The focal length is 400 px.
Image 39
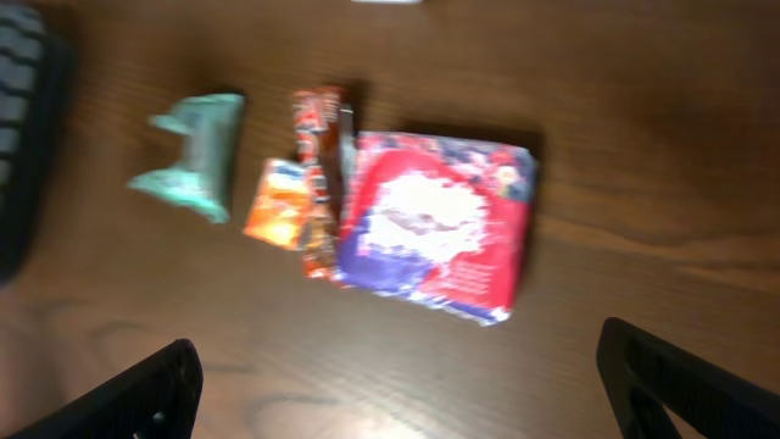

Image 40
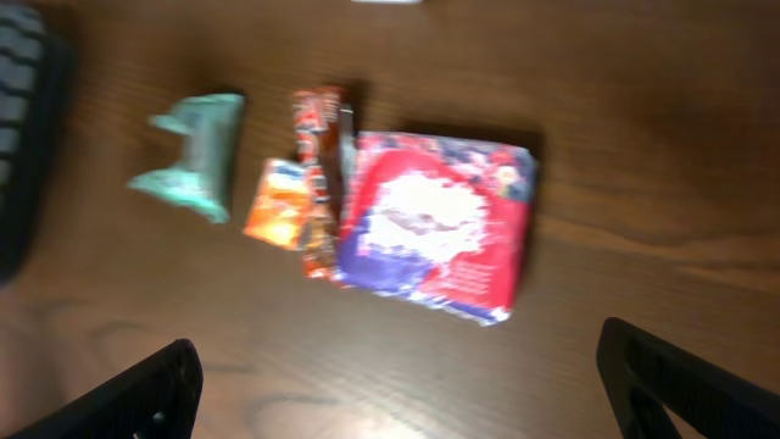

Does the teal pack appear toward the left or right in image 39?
Left.
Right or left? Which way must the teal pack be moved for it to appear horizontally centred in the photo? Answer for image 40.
Right.
